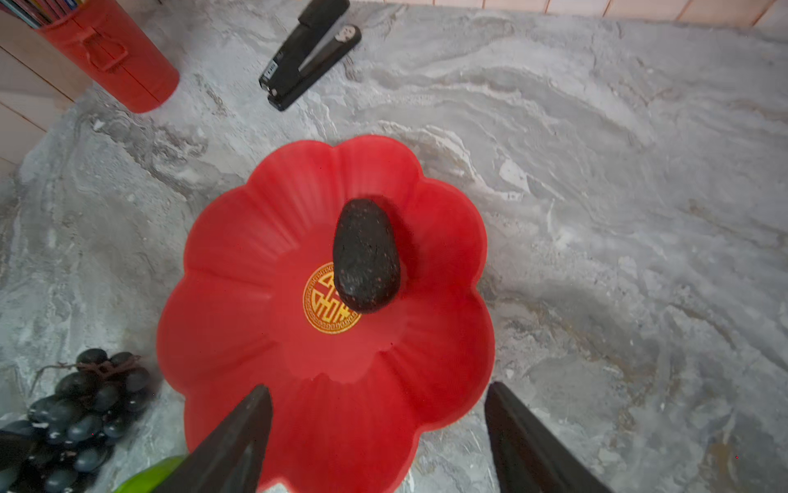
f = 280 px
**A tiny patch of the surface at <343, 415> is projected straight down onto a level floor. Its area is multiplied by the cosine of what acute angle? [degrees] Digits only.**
41

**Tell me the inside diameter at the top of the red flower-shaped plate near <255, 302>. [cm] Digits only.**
23.2

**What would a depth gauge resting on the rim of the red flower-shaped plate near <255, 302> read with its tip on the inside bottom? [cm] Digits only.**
4.9

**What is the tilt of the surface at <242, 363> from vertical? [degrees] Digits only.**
45

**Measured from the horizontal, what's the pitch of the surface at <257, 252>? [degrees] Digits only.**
43

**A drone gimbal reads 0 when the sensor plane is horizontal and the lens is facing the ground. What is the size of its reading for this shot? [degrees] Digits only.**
23

